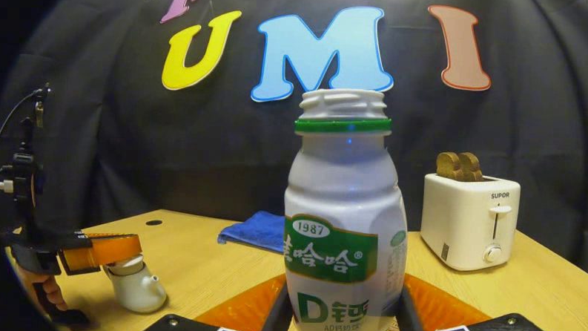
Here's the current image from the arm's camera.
[request] Work out whether the folded blue towel at (250, 231) or the white toaster at (469, 220) is the more distant one.
[reply] the folded blue towel
[request] From the folded blue towel at (250, 231), how far is the white toaster at (469, 220)? A rough figure will do.
[reply] 42 cm
[request] distance from point (273, 260) to point (325, 275)? A rough figure will do.
[reply] 36 cm
[request] How far is point (264, 248) from point (225, 100)? A rough figure will do.
[reply] 45 cm
[request] camera to point (225, 100) longer than camera to point (325, 275)?
[reply] yep
[request] Which is the closer of the two, point (264, 248) or point (206, 147)?
[reply] point (264, 248)
